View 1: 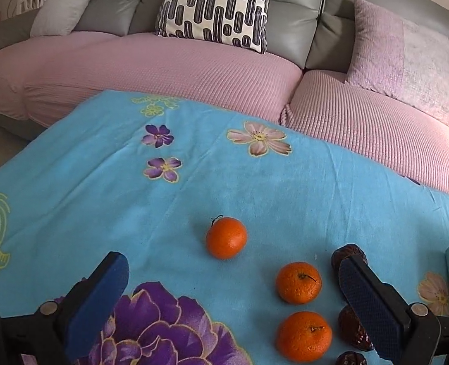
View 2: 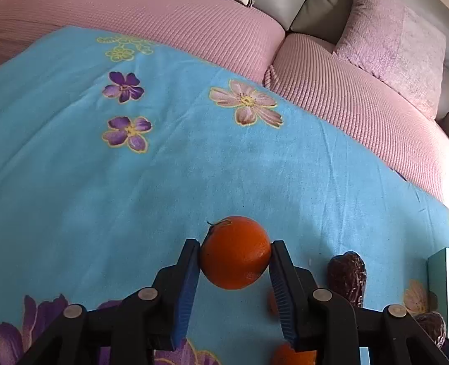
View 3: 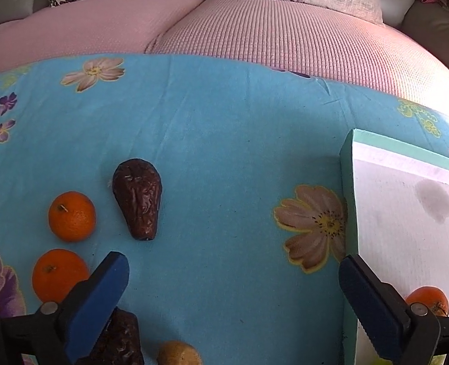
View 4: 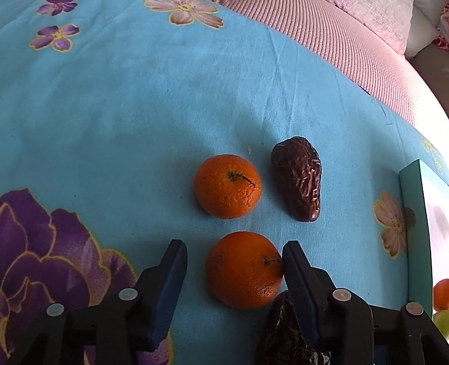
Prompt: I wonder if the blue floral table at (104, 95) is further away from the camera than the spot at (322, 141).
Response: no

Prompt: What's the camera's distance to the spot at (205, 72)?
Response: approximately 18.9 cm

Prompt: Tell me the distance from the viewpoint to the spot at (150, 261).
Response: approximately 11.4 cm

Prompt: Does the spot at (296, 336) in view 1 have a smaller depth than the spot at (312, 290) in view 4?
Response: no

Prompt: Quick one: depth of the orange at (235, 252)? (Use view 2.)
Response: approximately 10.7 cm

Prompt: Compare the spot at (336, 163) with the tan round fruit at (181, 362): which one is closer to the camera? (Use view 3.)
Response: the tan round fruit at (181, 362)

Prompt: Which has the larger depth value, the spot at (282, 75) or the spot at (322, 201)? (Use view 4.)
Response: the spot at (282, 75)

